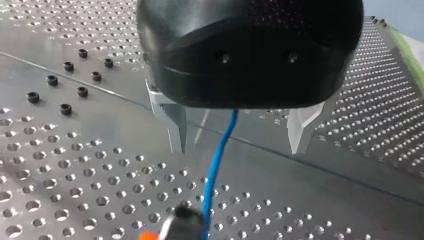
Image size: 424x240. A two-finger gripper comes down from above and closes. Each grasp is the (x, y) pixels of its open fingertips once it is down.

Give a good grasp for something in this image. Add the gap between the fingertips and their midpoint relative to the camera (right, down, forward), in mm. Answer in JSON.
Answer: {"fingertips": [[198, 143], [239, 162]], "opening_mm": 43, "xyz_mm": [4, 26, 297]}

